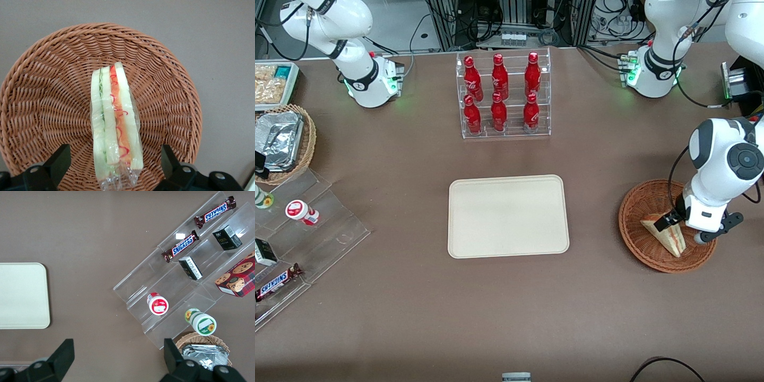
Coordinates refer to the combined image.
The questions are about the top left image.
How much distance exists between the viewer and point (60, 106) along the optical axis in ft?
0.848

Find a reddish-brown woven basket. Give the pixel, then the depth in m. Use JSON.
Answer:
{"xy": [167, 96], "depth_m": 0.248}

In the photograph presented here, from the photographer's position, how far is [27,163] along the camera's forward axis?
24.0 cm

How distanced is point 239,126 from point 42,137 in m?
0.355

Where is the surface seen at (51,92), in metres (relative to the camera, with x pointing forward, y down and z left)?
(0.254, -0.008, 0.128)

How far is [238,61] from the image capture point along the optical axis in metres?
0.269

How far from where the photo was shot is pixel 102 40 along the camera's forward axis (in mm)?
218

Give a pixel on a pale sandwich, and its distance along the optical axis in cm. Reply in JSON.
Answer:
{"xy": [115, 131], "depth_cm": 16.5}

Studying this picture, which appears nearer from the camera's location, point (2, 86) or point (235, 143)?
point (2, 86)

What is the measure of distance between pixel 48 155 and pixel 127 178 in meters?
0.176

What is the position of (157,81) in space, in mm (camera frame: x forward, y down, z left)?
(249, -26, -46)

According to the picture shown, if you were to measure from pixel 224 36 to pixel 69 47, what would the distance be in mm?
255

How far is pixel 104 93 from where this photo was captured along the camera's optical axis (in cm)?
18.7

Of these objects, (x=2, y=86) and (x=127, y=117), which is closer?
(x=127, y=117)

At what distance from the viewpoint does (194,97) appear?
21.5 centimetres

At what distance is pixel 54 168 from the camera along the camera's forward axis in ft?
0.384

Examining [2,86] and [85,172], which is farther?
[85,172]

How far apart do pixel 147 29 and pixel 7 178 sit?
0.255 metres

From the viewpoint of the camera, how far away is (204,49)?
265 millimetres
